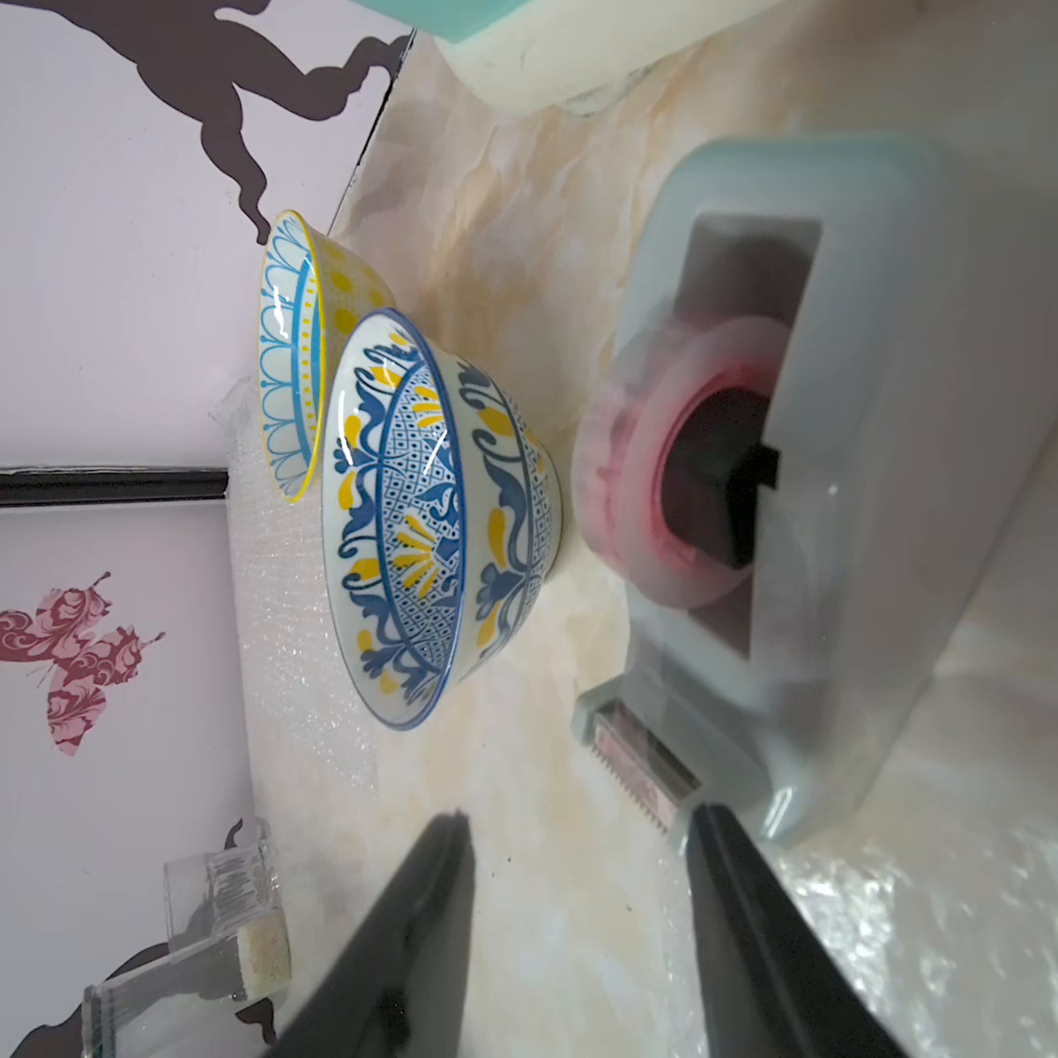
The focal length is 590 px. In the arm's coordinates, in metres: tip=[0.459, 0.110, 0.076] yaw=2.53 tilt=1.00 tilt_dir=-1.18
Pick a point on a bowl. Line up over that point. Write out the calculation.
Bowl: at (468, 526)
Where the gripper would land: (679, 811)
Offset right in the picture ≈ -0.057 m
Offset up in the picture ≈ 0.048 m
Picture right, in the arm's axes = (cos(yaw), sin(yaw)) = (cos(2.53), sin(2.53)) = (-0.819, 0.574)
Picture up, in the arm's axes = (-sin(yaw), cos(yaw)) = (-0.574, -0.819)
Move = offset right × picture right + offset up × picture up = -0.057 × (-0.819, 0.574) + 0.048 × (-0.574, -0.819) = (0.019, -0.072) m
New position = tip + move = (0.459, 0.110) + (0.019, -0.072) = (0.478, 0.038) m
Length of the move = √(0.019² + (-0.072)²) = 0.074 m
Already lined up (within 0.02 m)? 0.074 ≥ 0.02, so no
